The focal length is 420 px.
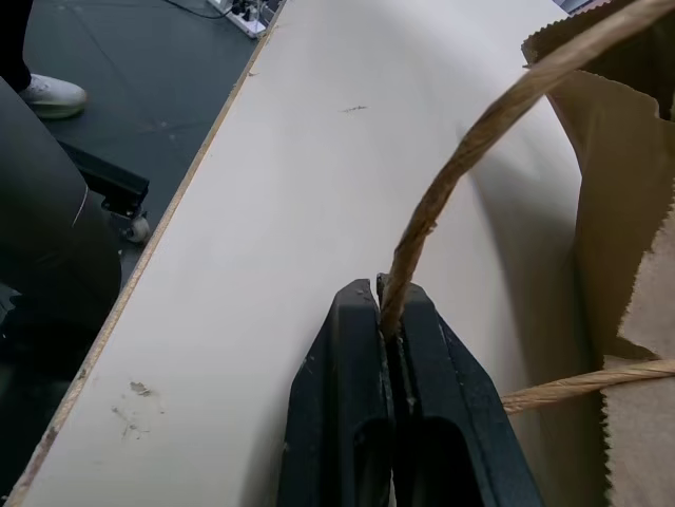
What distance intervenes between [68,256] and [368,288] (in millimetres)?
282

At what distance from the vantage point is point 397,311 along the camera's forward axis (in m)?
0.072

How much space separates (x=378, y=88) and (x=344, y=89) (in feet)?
0.071

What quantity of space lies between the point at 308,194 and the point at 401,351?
7.4 cm

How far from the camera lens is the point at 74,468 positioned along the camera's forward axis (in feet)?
0.229

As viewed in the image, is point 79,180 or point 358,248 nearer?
point 358,248

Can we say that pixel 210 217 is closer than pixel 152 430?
No

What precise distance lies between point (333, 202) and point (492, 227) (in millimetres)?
75

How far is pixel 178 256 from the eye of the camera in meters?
0.097

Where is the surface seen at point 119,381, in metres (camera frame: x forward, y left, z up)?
(0.079, 0.041, -0.025)

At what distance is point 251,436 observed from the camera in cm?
8.5

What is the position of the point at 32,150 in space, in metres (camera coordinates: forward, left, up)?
(0.236, 0.173, 0.058)

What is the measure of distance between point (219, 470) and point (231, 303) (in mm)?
35

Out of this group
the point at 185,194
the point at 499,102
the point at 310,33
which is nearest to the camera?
the point at 499,102

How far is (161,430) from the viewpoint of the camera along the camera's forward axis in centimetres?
7.9

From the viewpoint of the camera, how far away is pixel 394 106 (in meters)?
0.186

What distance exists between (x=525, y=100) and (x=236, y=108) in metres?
0.097

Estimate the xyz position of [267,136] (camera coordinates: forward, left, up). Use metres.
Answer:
(0.135, 0.021, 0.037)

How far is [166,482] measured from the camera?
7.5 centimetres

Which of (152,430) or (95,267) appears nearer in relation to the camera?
(152,430)

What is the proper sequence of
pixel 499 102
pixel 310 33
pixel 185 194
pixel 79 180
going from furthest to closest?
pixel 79 180 → pixel 310 33 → pixel 185 194 → pixel 499 102

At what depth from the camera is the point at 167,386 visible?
83 millimetres

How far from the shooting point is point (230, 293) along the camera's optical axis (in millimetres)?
99
